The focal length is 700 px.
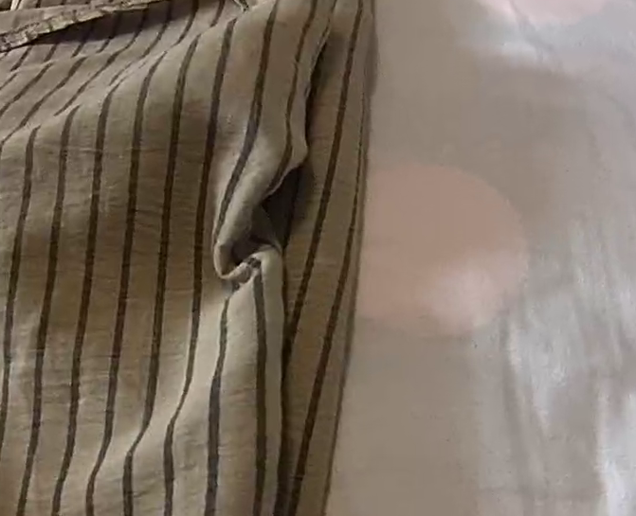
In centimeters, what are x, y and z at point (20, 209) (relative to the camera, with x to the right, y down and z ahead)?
(-9.7, -1.8, 21.8)

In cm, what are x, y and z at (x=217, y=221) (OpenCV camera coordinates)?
(-3.2, -1.2, 22.5)

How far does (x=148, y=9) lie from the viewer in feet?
0.97

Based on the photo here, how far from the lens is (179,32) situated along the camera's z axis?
28.9 centimetres

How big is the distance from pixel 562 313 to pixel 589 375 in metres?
0.02

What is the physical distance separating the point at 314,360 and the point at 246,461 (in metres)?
0.04

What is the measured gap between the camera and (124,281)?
215mm

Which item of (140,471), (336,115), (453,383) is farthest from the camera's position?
(336,115)

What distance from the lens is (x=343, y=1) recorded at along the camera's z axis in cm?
30.1

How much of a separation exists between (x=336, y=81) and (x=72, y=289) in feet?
0.43

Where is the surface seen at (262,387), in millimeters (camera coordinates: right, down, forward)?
(-15, 35, 189)

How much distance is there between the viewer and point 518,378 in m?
0.22

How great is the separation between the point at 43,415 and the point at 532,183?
7.58 inches

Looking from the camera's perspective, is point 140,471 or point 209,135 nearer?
point 140,471

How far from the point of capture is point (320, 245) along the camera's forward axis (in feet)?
0.75

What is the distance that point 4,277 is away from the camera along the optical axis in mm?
210

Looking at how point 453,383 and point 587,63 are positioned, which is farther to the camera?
point 587,63

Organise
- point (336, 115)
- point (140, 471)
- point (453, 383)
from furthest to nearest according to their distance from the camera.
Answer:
point (336, 115) → point (453, 383) → point (140, 471)

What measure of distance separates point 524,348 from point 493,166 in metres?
0.08

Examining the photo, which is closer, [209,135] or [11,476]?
[11,476]

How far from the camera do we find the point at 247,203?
0.22 metres

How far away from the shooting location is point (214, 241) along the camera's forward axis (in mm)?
221

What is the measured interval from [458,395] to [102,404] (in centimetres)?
10.8
